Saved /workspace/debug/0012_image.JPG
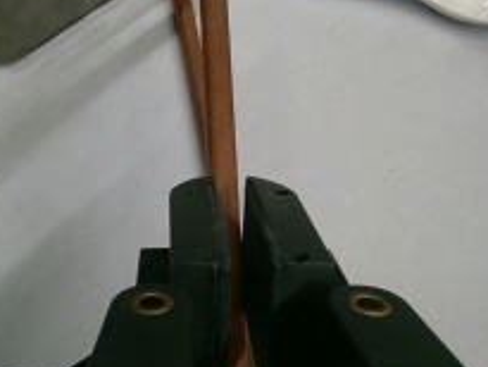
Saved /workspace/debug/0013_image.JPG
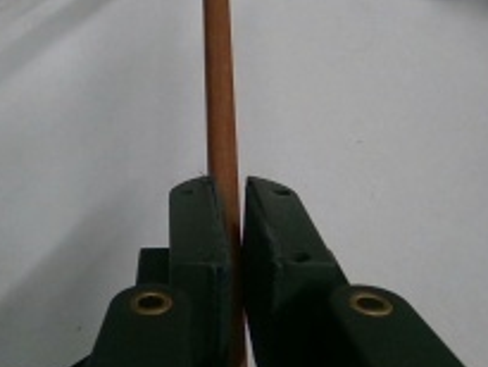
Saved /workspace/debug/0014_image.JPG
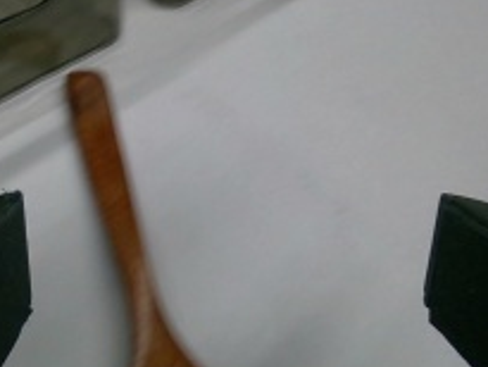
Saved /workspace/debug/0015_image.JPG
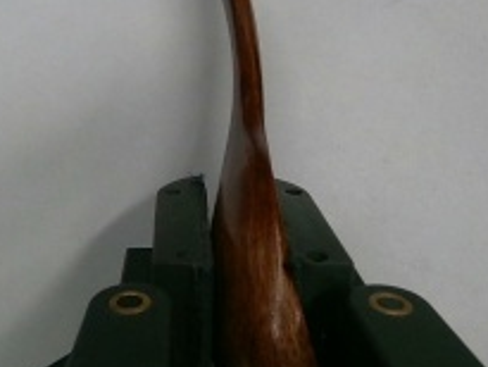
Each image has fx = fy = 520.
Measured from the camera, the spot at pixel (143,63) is 13.1 cm away.
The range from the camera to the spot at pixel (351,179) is 12.7 cm.
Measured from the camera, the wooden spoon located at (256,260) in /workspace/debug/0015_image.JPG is 7.7 cm away.
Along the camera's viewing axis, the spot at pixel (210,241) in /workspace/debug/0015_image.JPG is 8.3 cm out.
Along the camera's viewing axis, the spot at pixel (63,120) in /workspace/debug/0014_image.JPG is 18.4 cm out.
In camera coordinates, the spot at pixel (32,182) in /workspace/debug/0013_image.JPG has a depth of 14.4 cm.
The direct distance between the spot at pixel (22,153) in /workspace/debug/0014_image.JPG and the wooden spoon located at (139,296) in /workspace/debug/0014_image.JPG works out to 7.0 cm.
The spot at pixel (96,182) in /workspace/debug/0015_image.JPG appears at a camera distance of 11.7 cm.
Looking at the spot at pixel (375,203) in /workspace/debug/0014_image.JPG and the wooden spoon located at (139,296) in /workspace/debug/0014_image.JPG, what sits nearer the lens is the wooden spoon located at (139,296) in /workspace/debug/0014_image.JPG.
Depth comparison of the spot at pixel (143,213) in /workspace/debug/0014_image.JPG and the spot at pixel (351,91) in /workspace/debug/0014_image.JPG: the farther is the spot at pixel (351,91) in /workspace/debug/0014_image.JPG.
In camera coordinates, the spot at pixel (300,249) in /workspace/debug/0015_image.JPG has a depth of 8.0 cm.
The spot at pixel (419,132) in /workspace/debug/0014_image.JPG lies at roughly 21.4 cm from the camera.
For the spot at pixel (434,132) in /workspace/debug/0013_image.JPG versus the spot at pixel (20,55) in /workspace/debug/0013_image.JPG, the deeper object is the spot at pixel (434,132) in /workspace/debug/0013_image.JPG.
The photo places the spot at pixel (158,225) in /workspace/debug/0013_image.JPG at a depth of 15.1 cm.
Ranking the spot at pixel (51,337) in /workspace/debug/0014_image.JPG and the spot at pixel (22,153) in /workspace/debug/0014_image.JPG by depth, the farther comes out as the spot at pixel (22,153) in /workspace/debug/0014_image.JPG.
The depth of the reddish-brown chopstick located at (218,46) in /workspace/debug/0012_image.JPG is 12.6 cm.
